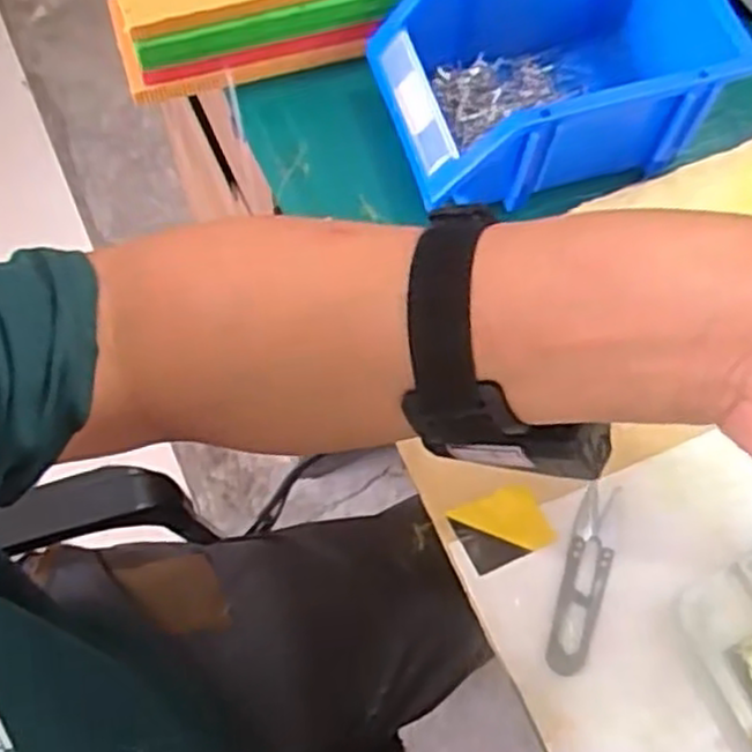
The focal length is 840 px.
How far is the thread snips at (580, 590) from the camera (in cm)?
42.8
